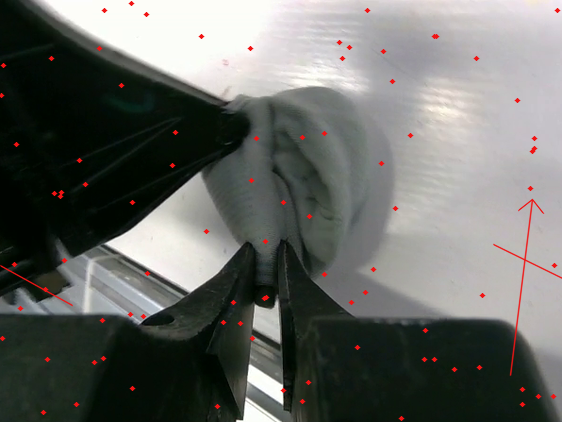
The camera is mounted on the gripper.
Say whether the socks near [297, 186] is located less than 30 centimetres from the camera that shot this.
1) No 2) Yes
2
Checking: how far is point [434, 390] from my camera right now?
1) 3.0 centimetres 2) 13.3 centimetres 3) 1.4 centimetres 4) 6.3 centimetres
1
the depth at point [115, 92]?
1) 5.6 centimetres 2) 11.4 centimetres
2
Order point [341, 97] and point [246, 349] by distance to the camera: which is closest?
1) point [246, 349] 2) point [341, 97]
1
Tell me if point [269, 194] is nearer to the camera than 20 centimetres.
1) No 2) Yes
2
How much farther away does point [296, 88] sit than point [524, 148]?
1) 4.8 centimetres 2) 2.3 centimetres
1
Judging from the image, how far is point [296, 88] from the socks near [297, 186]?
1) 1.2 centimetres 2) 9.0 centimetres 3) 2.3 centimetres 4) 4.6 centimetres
4
